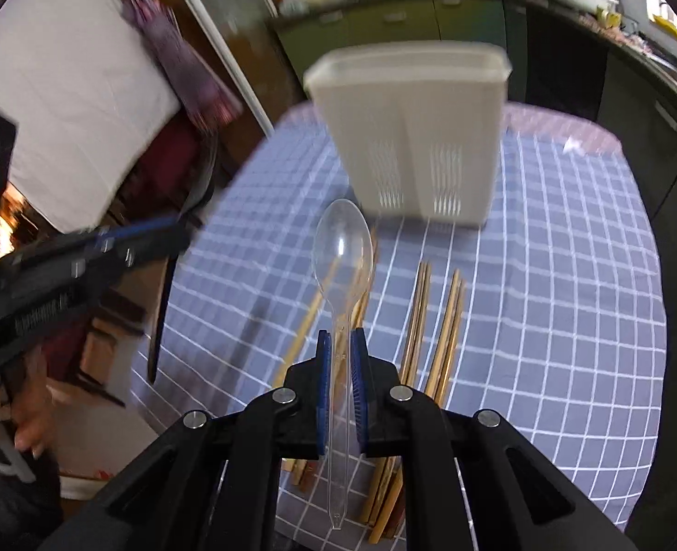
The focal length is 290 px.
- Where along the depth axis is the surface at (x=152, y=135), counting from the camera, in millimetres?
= 857
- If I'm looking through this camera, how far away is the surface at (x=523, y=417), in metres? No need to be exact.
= 0.15
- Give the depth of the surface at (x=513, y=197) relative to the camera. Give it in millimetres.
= 240
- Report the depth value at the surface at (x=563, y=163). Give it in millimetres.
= 238
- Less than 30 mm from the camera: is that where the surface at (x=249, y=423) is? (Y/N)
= N.
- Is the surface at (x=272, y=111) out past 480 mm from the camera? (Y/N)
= Y.
